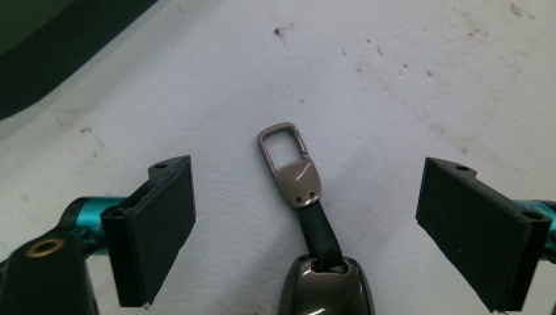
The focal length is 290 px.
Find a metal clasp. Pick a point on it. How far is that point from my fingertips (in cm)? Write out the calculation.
Where the fingertips would meet: at (302, 176), depth: about 11.4 cm
Metal clasp: at (282, 141), depth: about 14.6 cm
Forward = object depth - fingertip depth = 14.6 - 11.4 = 3.2 cm
Right of the fingertips: about -0.7 cm
Down from the fingertips: about -1.6 cm
Straight-line distance = sqrt(forward^2 + right^2 + down^2) = sqrt(3.2^2 + (-0.7)^2 + (-1.6)^2) = 3.6 cm
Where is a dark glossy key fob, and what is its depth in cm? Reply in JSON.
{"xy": [325, 289], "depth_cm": 11.5}
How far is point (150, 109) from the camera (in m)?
0.148
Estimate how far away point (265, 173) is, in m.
0.143
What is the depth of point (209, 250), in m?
0.134
